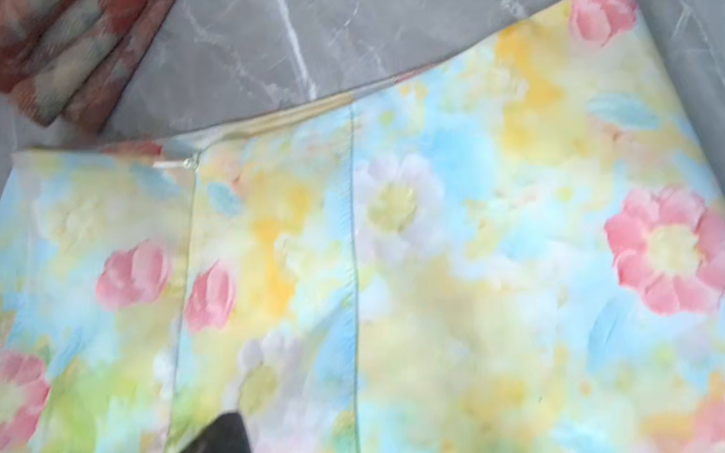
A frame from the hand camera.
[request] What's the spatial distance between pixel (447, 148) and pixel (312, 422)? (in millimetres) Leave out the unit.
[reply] 127
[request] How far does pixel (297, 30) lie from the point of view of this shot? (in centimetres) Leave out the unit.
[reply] 34.1
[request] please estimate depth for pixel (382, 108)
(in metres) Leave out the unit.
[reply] 0.300
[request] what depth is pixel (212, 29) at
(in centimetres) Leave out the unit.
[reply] 37.3
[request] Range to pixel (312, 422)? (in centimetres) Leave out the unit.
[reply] 29.1
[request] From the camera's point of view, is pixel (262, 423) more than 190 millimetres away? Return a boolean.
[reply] true
